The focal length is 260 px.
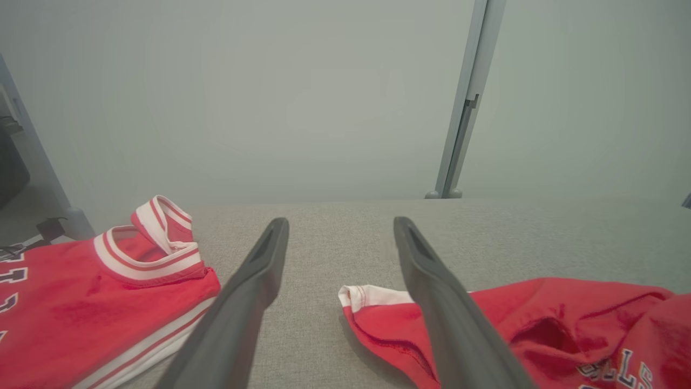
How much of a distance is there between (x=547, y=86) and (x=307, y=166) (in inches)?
25.89

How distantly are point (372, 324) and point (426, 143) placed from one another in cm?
59.3

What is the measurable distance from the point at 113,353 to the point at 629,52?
1137 mm

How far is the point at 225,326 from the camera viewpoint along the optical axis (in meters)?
0.063

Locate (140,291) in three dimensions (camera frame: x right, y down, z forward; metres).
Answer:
(-0.166, 0.068, 0.209)

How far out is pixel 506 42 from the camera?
0.613 m

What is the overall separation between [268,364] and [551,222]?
43.4 centimetres

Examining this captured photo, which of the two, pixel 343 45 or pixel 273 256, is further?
pixel 343 45

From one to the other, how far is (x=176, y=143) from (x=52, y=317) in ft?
1.720

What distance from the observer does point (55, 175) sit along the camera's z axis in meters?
0.603

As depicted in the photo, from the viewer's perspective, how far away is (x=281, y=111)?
2.024 ft

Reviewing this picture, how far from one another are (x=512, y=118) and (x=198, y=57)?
0.778 meters

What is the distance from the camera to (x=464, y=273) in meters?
0.290

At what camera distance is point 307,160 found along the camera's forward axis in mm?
681

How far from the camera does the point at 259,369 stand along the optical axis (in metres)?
0.195

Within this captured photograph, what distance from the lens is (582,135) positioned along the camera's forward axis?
74.4cm

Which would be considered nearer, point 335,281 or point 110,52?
point 335,281

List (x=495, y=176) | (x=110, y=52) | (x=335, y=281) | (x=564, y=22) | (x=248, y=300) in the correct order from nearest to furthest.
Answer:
1. (x=248, y=300)
2. (x=335, y=281)
3. (x=110, y=52)
4. (x=564, y=22)
5. (x=495, y=176)

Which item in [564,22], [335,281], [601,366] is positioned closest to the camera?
[601,366]

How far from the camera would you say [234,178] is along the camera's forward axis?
26.66 inches

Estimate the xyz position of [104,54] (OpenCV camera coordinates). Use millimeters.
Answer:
(-486, -311, 506)

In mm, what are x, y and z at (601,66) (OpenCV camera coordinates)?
(667, -369, 653)
